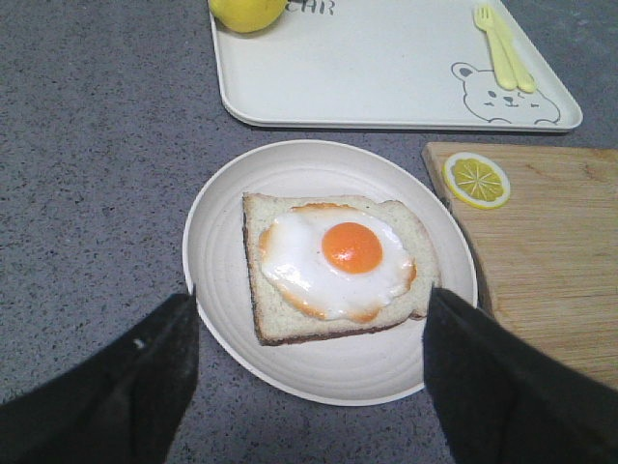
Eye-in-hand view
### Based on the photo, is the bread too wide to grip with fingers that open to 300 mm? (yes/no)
No

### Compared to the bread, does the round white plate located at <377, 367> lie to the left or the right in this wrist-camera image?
Right

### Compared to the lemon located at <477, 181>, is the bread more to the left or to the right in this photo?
Left

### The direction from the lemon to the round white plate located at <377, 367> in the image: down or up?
Down

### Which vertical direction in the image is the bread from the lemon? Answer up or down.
Down

